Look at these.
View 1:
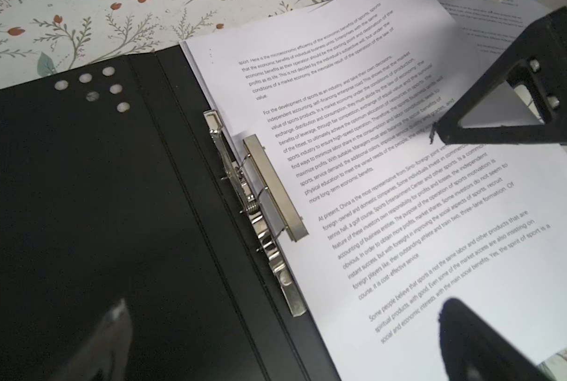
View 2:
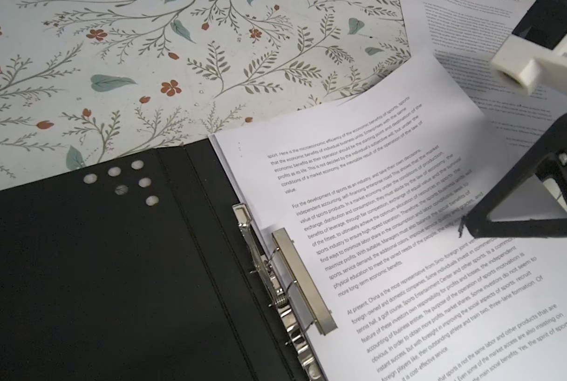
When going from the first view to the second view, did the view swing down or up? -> Up
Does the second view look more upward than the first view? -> Yes
